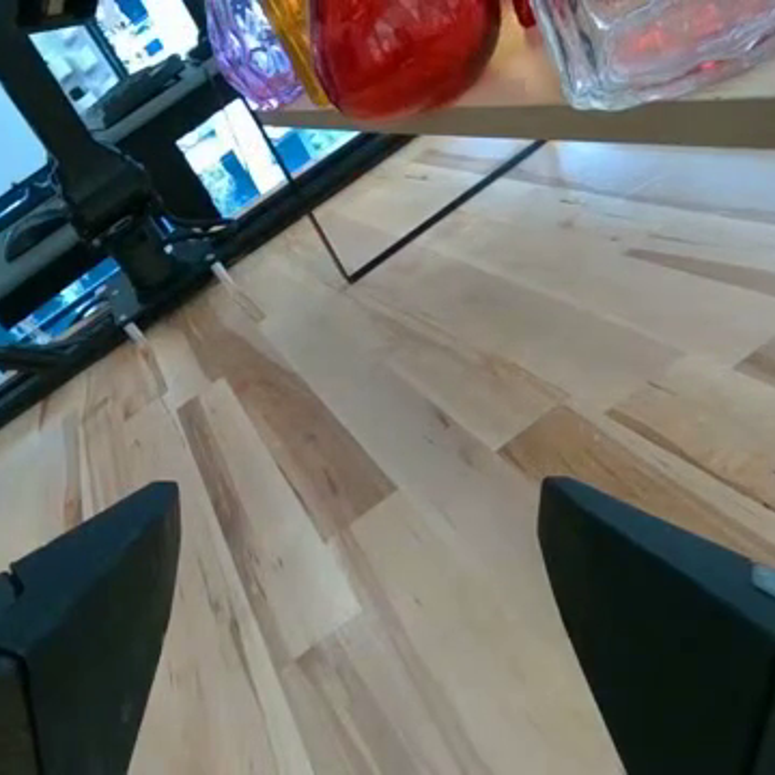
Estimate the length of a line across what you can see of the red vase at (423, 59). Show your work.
True size ≈ 6.2 cm
Edge pixels: (315, 59), (487, 59)
Size in pixels = 487 - 315 = 172 px
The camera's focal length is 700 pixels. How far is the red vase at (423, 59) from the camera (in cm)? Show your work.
Depth = focal length · true size / size in pixels = 700 · 6.2 / 172 = 25.2 cm
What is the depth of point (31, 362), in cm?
72.0
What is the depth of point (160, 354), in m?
0.645
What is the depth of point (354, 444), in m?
0.380
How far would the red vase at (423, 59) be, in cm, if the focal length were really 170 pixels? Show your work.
Depth = focal length · true size / size in pixels = 170 · 6.2 / 172 = 6.1 cm
